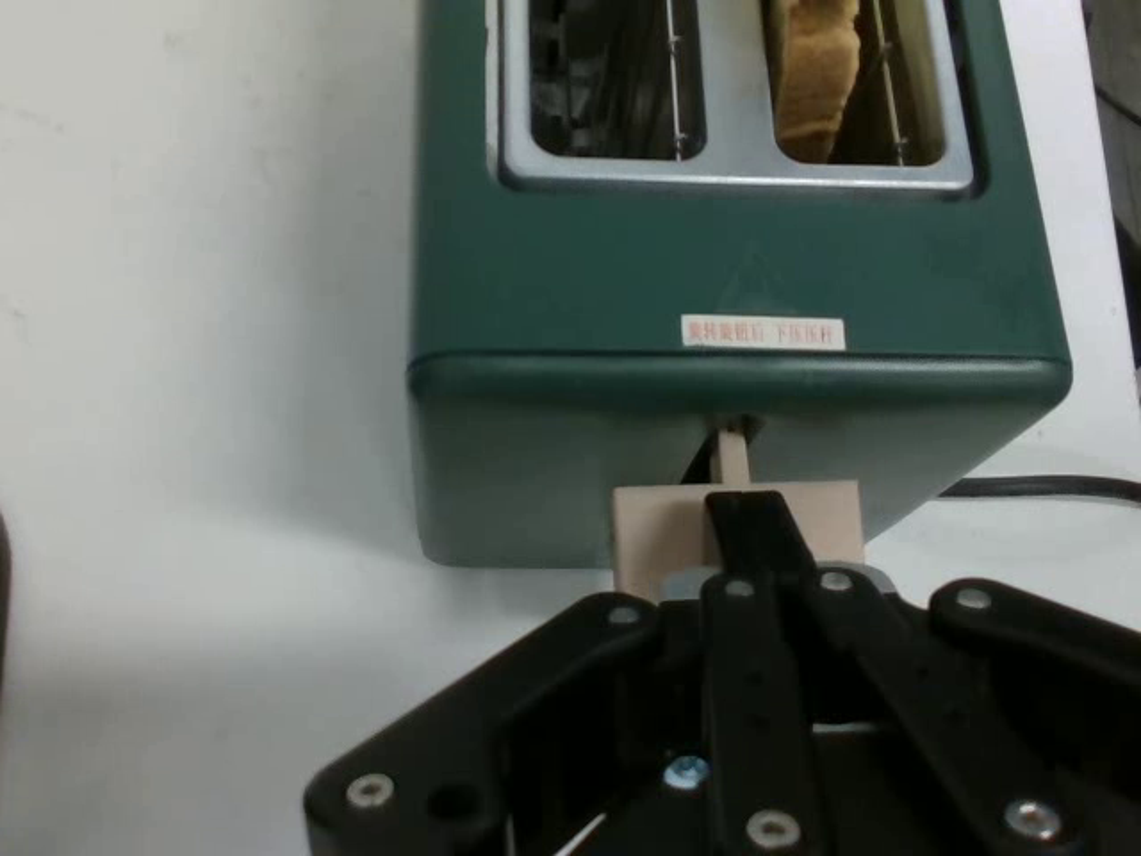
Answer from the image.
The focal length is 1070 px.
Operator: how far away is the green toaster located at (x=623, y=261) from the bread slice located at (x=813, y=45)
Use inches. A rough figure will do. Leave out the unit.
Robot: 2
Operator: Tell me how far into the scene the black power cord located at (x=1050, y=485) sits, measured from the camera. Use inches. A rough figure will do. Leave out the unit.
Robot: 14
